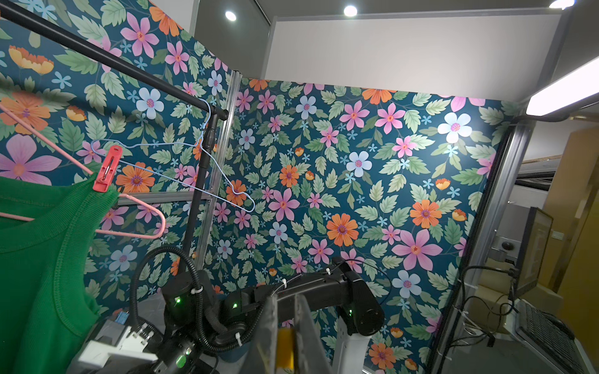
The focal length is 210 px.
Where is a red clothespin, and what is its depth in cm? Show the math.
Pixel: (107, 173)
Edges: (99, 191), (118, 146)
Apparent span = sqrt((118 - 99)^2 + (191 - 146)^2) = 49 px
True span ≈ 5.6 cm
Distance from the camera = focal length * true span / apparent span = 210 * 5.6 / 49 = 24.0 cm
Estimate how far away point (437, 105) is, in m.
0.652
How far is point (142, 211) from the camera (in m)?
0.732
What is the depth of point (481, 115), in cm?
61.1
